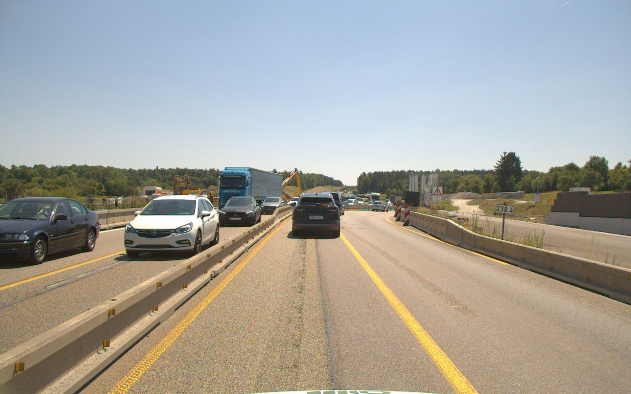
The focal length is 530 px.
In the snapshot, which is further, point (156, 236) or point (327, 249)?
point (327, 249)

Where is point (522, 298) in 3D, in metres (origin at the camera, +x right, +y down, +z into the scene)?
(3.13, 1.55, 8.22)

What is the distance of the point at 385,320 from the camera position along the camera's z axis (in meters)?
6.51

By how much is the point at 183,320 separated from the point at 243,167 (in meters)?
44.3

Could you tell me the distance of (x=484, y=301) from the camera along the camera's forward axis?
7912 millimetres

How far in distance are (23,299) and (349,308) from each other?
4766mm

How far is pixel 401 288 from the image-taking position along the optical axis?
880 cm

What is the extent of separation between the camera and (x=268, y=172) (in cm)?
5655

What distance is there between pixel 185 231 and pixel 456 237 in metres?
10.1

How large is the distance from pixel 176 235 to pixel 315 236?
7.54 m

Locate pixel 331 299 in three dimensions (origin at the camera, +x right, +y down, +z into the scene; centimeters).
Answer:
(16, 148, 775)

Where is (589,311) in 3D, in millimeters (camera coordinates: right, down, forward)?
(3822, 1591, 7558)

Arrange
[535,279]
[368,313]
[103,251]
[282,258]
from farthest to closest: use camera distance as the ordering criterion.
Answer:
[103,251]
[282,258]
[535,279]
[368,313]

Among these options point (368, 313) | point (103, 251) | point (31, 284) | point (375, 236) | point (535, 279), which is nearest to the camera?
point (368, 313)

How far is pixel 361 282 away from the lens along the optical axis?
945 centimetres

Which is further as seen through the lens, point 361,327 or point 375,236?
point 375,236

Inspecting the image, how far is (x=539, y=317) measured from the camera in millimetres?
6973

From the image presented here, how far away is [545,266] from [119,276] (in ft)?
29.2

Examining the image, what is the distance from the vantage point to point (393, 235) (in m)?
21.8

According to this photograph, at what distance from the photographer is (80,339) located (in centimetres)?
410

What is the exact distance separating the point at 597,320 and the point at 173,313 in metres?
5.48

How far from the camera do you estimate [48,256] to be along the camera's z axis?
1205 cm

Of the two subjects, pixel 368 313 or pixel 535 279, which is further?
pixel 535 279
